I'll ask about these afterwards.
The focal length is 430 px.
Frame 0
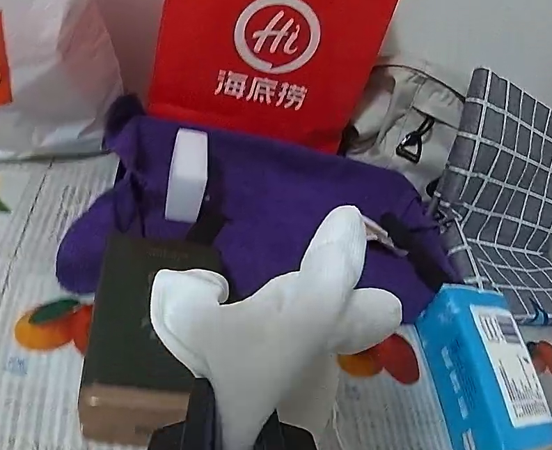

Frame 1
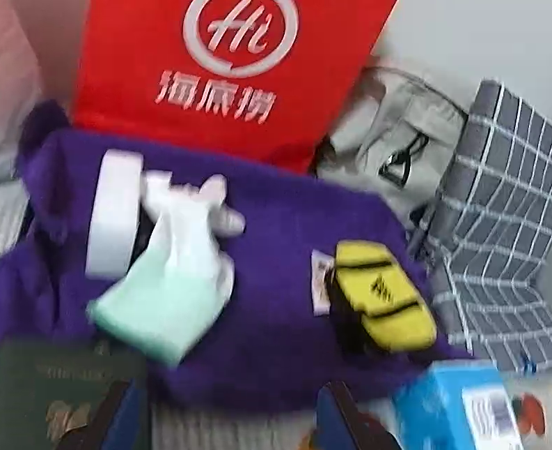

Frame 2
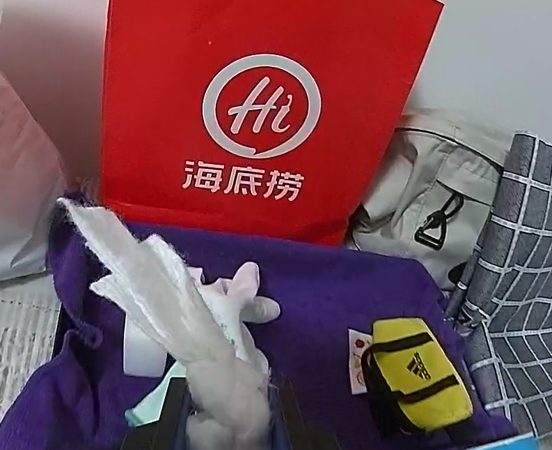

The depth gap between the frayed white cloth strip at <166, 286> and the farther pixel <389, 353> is 8.2 in.
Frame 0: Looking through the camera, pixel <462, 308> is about 13.2 in away.
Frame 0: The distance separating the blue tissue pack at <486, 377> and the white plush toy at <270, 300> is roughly 9.8 in.
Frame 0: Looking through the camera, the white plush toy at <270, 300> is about 4.9 in away.
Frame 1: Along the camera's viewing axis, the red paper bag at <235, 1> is 11.2 in out.
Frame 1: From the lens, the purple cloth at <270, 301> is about 12.9 in away.
